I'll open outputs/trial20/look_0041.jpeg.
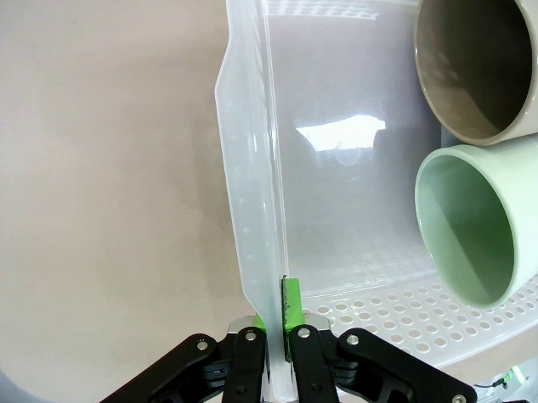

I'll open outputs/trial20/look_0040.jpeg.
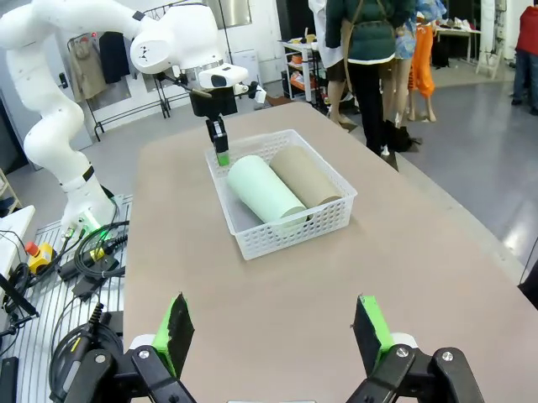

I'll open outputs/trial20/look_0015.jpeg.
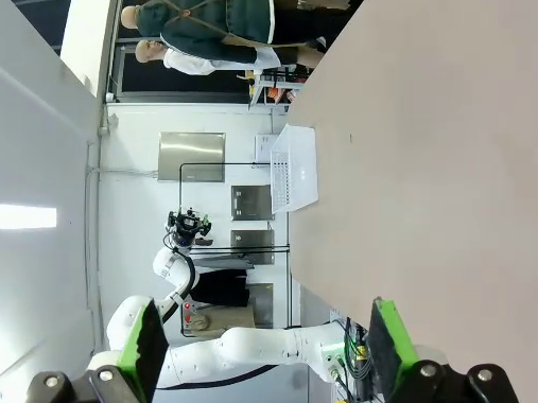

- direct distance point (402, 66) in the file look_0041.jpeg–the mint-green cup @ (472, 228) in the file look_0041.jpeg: 11 cm.
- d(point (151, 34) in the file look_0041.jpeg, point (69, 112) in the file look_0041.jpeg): 7 cm.
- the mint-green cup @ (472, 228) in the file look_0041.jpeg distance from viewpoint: 17 cm.
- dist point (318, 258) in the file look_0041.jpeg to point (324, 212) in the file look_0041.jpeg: 3 cm.
